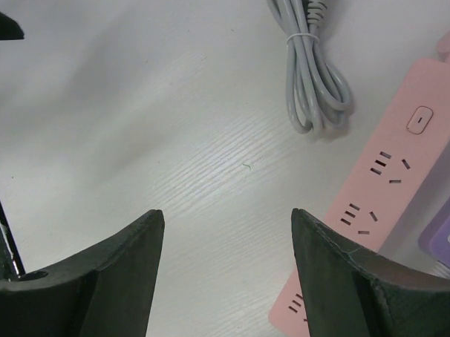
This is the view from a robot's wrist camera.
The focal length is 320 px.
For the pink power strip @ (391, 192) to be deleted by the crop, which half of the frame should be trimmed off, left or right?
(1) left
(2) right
(2)
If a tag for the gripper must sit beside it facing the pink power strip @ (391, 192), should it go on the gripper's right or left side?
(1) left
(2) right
(2)
